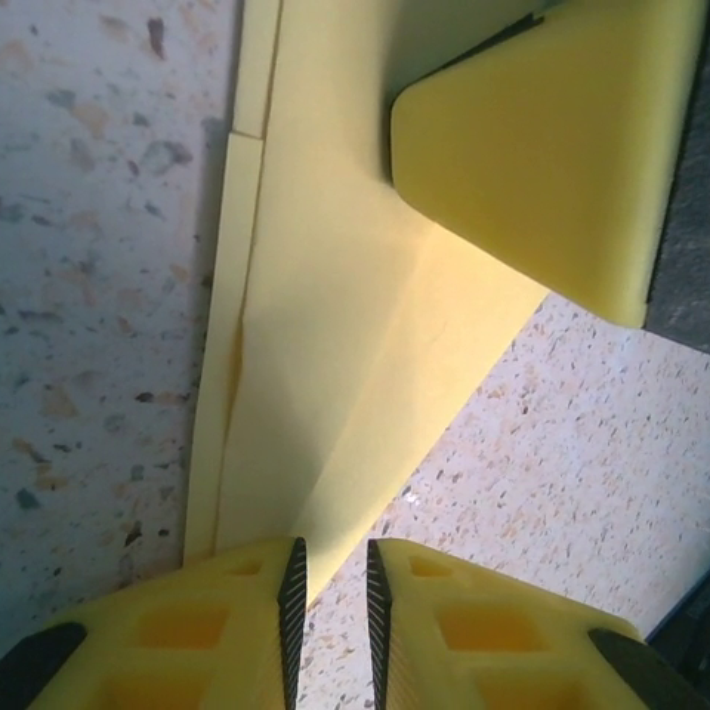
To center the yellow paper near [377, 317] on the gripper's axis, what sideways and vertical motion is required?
Right by 0.007m; up by 0.036m.
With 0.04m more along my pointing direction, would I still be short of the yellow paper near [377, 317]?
No.
